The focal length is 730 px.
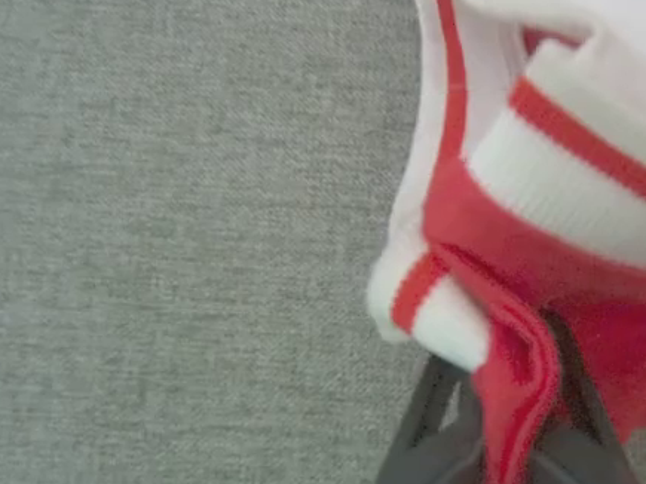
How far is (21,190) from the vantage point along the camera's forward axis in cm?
16.1

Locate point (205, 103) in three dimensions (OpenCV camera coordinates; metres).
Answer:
(-0.023, -0.029, 0.164)

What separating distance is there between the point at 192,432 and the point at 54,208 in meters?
0.052

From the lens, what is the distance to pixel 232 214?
0.509 feet

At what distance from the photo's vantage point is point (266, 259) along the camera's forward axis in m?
0.152

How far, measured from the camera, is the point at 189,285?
0.151 meters

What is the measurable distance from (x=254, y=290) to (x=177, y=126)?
1.53 inches

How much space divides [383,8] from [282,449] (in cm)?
9.9

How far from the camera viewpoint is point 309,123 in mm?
161

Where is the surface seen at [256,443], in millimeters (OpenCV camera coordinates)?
(-11, 37, 142)

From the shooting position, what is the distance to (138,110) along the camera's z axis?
6.49 inches

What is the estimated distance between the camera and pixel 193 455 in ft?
0.467

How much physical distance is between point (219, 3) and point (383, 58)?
3.9 centimetres

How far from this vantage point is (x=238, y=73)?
0.166m

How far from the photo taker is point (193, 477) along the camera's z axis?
0.142 m

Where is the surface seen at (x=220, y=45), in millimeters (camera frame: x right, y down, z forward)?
(-21, -43, 169)

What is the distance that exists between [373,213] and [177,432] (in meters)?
0.054
